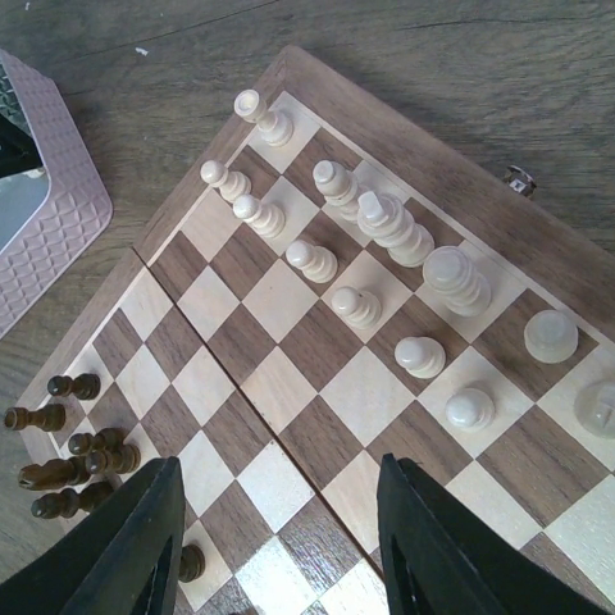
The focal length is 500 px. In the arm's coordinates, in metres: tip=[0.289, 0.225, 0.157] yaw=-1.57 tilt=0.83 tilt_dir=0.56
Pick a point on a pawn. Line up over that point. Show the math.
Pawn: at (315, 262)
Spot straight below the gripper: (429, 457)
Error right in the image ≈ -0.038 m
Error up in the image ≈ 0.081 m
Image right, in the arm's axes = (cos(yaw), sin(yaw)) = (cos(-1.57), sin(-1.57)) = (0.001, -1.000)
Image up, in the arm's axes = (-sin(yaw), cos(yaw)) = (1.000, 0.001)
Move = error right × image right + error up × image up = -0.038 × (0.001, -1.000) + 0.081 × (1.000, 0.001) = (0.081, 0.038) m
New position = tip + move = (0.289, 0.225) + (0.081, 0.038) = (0.370, 0.263) m
Length of the move = √(0.081² + 0.038²) = 0.089 m
Lined up before the move (within 0.02 m)? 0.089 ≥ 0.02, so no
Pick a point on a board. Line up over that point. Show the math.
Board: at (583, 502)
Spot straight below the gripper: (429, 457)
Error right in the image ≈ 0.050 m
Error up in the image ≈ -0.013 m
Image right, in the arm's axes = (cos(yaw), sin(yaw)) = (cos(-1.57), sin(-1.57)) = (0.001, -1.000)
Image up, in the arm's axes = (-sin(yaw), cos(yaw)) = (1.000, 0.001)
Move = error right × image right + error up × image up = 0.050 × (0.001, -1.000) + (-0.013) × (1.000, 0.001) = (-0.013, -0.050) m
New position = tip + move = (0.289, 0.225) + (-0.013, -0.050) = (0.276, 0.175) m
Length of the move = √((-0.013)² + (-0.050)²) = 0.052 m
Lined up before the move (within 0.02 m)? 0.052 ≥ 0.02, so no
